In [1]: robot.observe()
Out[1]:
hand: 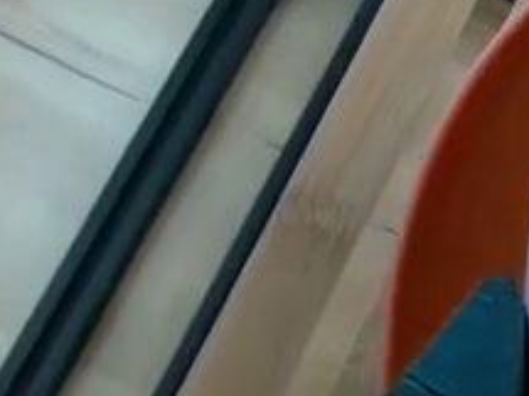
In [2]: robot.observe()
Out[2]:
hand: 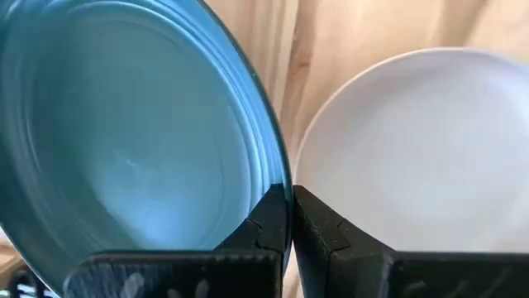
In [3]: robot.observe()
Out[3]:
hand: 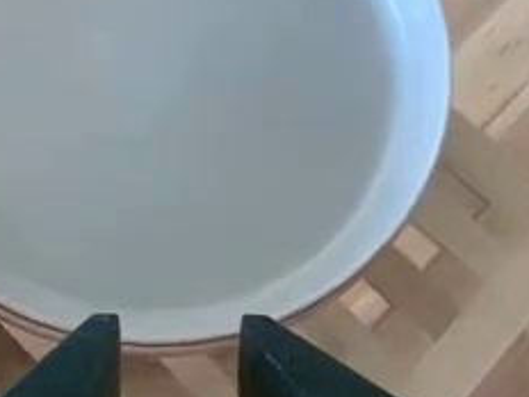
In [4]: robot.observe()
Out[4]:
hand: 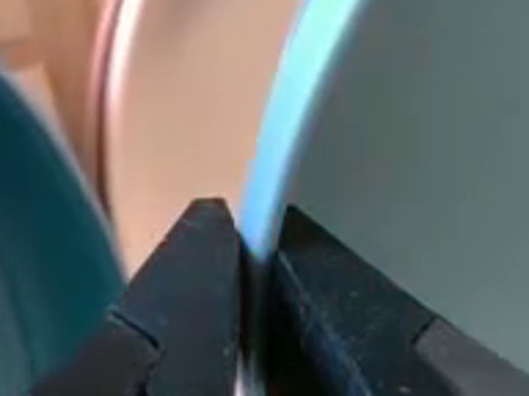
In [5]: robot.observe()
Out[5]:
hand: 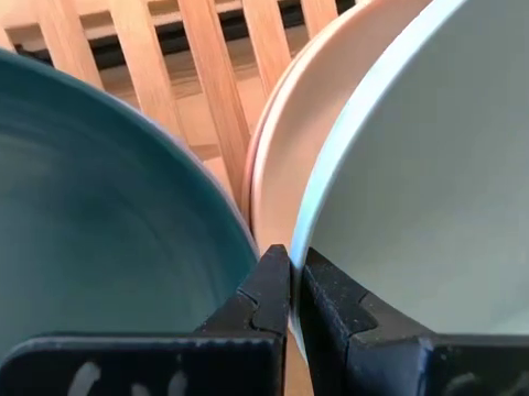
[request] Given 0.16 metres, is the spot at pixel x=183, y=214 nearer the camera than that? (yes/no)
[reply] Yes
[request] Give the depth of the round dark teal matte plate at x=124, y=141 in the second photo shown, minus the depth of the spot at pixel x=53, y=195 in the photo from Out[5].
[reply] 0.042 metres
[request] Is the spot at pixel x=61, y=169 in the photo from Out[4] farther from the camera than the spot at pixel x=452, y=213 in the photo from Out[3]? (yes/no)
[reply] No
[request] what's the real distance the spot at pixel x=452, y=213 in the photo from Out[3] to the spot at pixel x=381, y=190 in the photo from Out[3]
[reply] 0.039 metres
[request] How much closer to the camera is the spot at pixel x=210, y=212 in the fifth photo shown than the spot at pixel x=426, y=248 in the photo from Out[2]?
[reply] 0.112 metres
